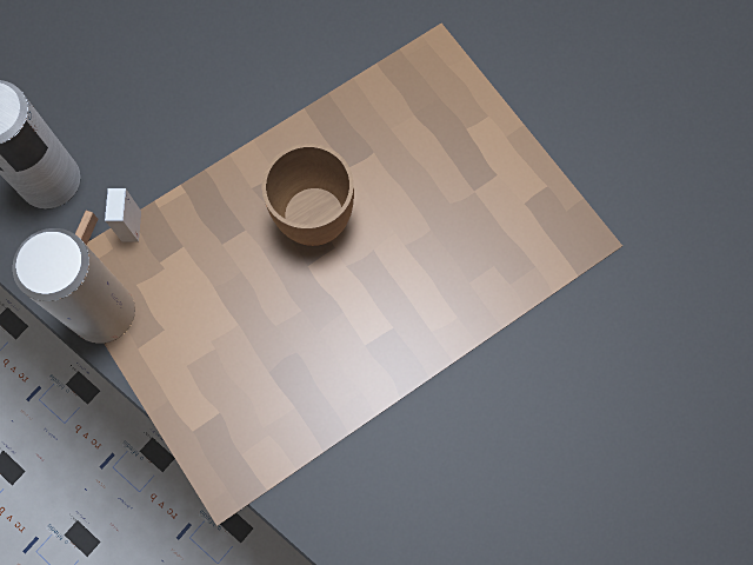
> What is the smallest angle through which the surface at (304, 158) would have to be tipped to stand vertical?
around 2°
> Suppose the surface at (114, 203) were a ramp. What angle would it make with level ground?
around 0°
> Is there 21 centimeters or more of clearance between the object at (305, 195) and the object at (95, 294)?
no
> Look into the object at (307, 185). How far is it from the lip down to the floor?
around 6 centimeters
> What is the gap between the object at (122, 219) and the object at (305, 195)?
around 11 centimeters
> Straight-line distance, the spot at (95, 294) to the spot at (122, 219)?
around 9 centimeters
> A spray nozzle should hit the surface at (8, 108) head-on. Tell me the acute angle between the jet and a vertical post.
around 0°
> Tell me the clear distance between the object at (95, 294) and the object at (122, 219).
around 4 centimeters
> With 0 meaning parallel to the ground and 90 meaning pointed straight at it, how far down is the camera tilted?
around 73°
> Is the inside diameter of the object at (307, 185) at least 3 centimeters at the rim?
yes
